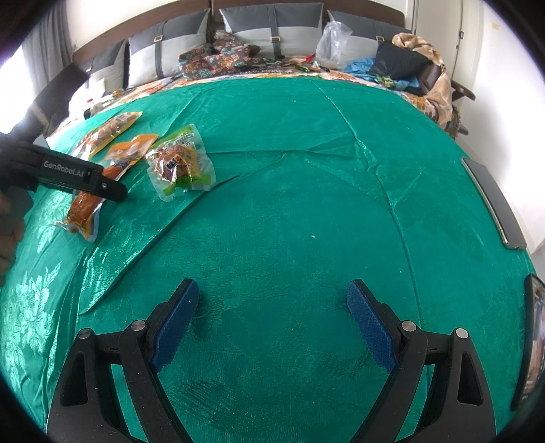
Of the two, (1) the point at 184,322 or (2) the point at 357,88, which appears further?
(2) the point at 357,88

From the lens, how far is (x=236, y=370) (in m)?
0.092

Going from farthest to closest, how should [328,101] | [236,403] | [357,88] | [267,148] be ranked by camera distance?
[357,88] → [328,101] → [267,148] → [236,403]

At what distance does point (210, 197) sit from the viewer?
16.6 cm

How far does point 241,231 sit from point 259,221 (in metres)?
0.015

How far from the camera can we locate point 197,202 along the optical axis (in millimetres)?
163

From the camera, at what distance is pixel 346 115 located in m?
0.273

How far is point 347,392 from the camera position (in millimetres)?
81

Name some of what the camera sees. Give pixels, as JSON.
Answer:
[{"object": "clear plastic bag", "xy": [332, 42]}]

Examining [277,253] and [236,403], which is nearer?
[236,403]

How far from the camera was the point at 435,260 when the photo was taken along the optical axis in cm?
12.6

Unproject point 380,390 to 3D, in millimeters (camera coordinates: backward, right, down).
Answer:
(-79, 62, 92)

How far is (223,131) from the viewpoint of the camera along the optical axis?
23.7cm

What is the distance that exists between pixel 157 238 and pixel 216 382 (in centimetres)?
10.8

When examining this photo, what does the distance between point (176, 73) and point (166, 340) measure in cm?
133.1

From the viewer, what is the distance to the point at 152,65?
2.729 ft

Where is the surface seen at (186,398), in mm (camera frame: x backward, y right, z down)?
(-79, -46, 94)

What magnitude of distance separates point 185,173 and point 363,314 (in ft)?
0.520
